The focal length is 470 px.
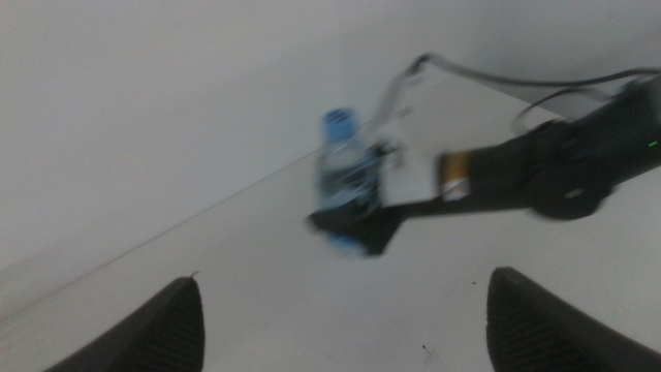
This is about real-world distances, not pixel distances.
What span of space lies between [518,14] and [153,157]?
71.5cm

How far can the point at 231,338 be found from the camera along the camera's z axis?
1.759 ft

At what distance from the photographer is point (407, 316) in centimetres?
52.9

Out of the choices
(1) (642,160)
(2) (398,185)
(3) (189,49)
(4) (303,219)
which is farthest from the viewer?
(4) (303,219)

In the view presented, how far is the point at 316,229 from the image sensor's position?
0.481 meters

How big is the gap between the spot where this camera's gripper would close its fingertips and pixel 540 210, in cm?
29.7

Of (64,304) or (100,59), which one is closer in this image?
(100,59)

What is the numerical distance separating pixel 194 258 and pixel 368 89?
388 millimetres

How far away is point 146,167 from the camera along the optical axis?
1.979ft

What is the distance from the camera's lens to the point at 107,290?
61.3 cm

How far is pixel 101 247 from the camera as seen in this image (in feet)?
2.038

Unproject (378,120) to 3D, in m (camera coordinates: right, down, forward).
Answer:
(0.085, -0.117, 0.833)

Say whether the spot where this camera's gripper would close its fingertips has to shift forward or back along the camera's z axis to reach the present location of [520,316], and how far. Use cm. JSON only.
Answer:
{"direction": "back", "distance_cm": 1.8}

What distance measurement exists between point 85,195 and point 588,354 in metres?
0.601

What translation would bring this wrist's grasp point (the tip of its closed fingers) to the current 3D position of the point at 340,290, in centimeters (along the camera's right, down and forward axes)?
(0.8, 9.7, 45.2)

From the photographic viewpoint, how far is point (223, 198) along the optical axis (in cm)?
70.9

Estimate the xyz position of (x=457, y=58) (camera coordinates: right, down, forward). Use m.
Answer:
(0.239, -0.242, 0.889)

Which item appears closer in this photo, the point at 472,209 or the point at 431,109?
the point at 472,209

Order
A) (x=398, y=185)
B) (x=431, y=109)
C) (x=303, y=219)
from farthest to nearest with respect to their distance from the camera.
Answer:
(x=431, y=109), (x=303, y=219), (x=398, y=185)

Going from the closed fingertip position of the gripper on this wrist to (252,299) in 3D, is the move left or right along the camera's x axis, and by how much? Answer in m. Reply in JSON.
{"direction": "left", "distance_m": 0.100}

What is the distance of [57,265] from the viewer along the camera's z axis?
1.952 ft

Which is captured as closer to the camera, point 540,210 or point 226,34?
point 540,210

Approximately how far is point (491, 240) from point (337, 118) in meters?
0.292

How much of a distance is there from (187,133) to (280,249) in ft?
0.646

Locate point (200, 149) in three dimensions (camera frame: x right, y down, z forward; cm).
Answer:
(-17.7, -5.0, 64.0)

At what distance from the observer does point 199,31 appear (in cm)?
55.8

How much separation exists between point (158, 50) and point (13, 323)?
0.388 metres
